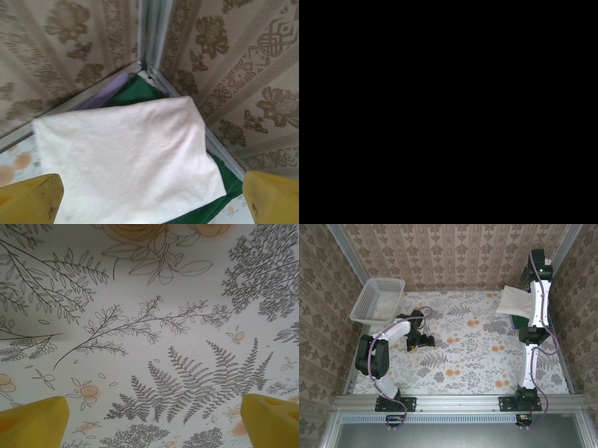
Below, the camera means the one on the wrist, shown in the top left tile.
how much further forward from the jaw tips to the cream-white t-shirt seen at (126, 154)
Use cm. 17.0 cm or so.
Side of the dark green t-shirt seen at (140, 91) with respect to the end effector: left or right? left
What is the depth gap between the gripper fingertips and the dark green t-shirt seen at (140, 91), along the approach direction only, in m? 0.265 m from the fingertips.
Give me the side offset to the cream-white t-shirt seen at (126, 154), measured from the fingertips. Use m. About 0.040 m left.
